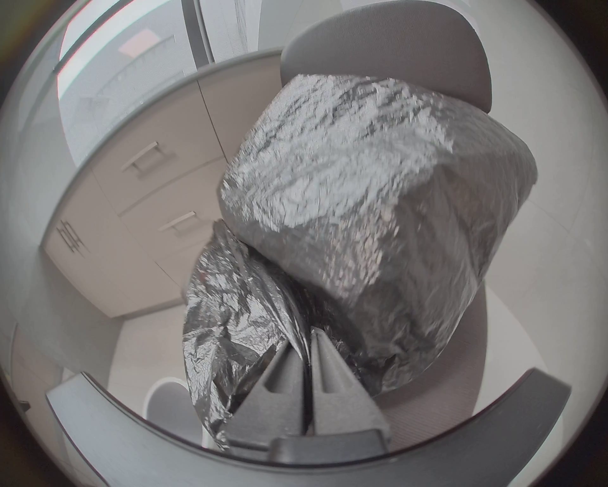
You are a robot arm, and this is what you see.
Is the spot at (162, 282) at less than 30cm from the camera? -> no
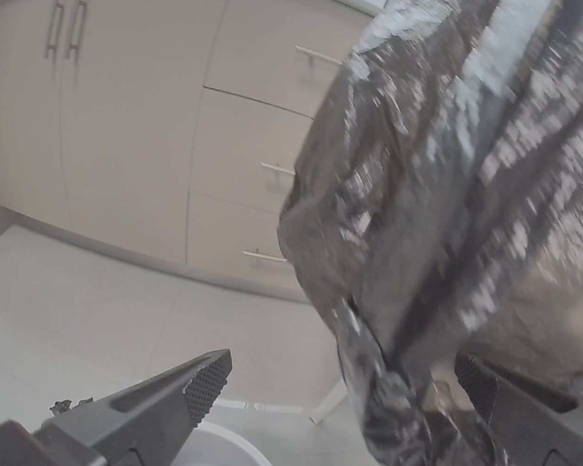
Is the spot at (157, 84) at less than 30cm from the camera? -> no
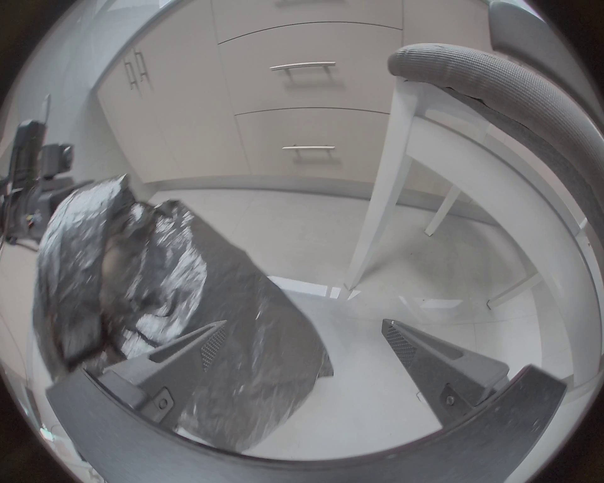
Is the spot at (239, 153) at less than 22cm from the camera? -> no
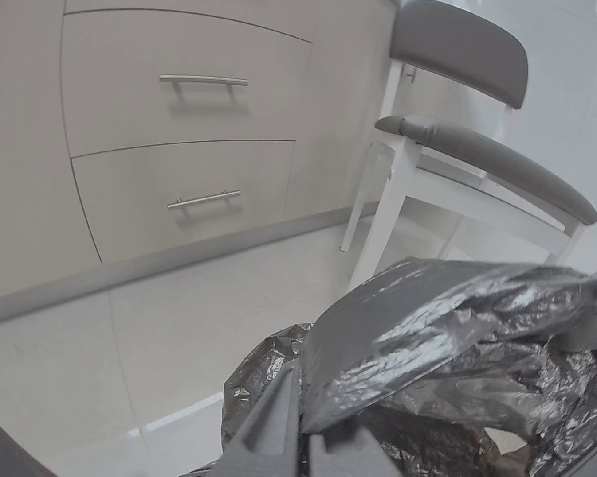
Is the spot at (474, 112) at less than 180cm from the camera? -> yes
